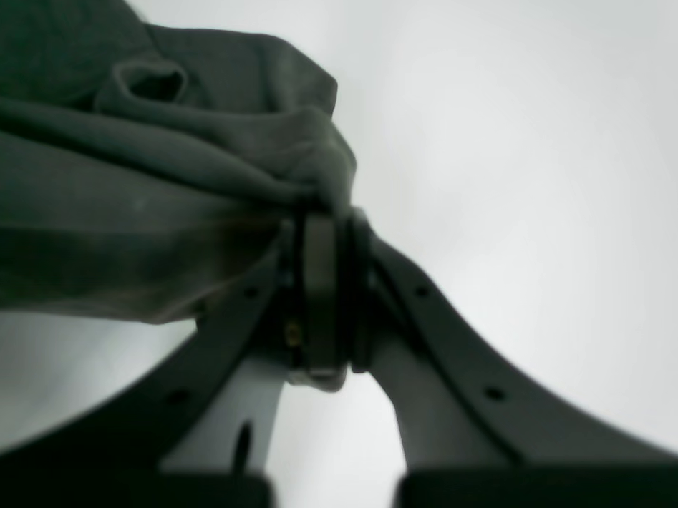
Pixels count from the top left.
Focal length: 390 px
pixel (636, 73) camera depth	30.9 cm
true distance pixel (261, 280) to pixel (354, 107)	18.1 cm
estimated depth of pixel (354, 107)	24.0 cm
pixel (205, 403) camera range	5.6 cm
which nearer pixel (311, 355) vs pixel (431, 243)	pixel (311, 355)
nearest to cam (pixel (122, 37)|pixel (261, 280))	pixel (261, 280)
true distance pixel (311, 355) to pixel (431, 243)	16.1 cm
